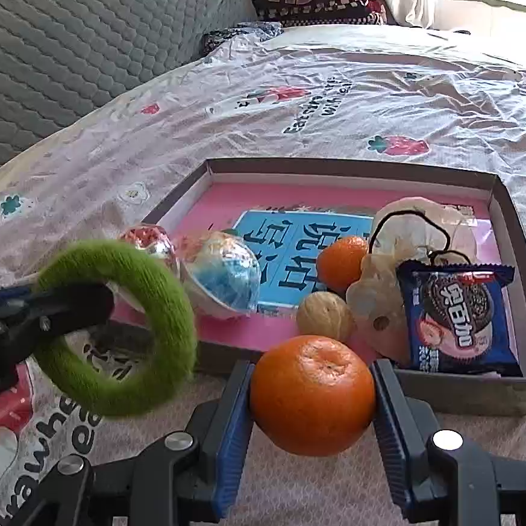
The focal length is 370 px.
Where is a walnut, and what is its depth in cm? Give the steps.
Location: (324, 314)
Edge pixels: (296, 310), (352, 320)
Size in pixels = √((352 − 296)² + (320 − 310)²) = 57 px
True size ≈ 3.2 cm
Depth = focal length × true size / size in pixels = 370 × 3.2 / 57 = 20.8 cm
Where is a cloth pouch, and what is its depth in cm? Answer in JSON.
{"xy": [403, 240], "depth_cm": 21.1}
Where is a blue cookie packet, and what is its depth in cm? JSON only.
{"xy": [456, 317], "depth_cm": 18.0}
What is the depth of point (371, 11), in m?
1.56
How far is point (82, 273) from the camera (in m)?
0.12
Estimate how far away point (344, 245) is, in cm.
23.8
